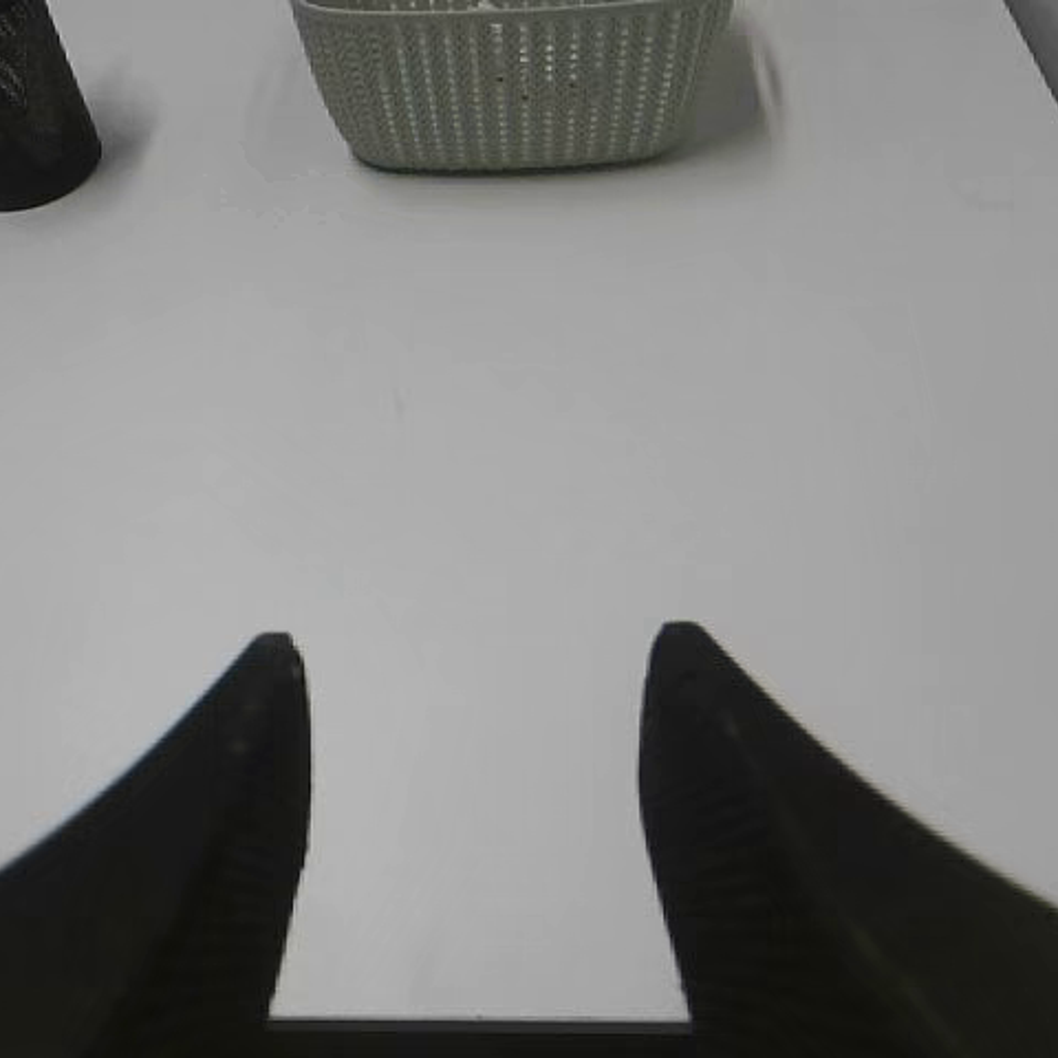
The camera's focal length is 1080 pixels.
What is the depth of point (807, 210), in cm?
48.1
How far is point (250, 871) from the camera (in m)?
0.09
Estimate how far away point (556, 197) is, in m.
0.50
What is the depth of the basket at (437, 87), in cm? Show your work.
Physical span ≈ 16.6 cm
Edge pixels: (318, 85), (695, 85)
Span in the image = 695 - 318 = 377 px
Distance = focal length * physical span / span in the image = 1080 * 16.6 / 377 = 47.6 cm
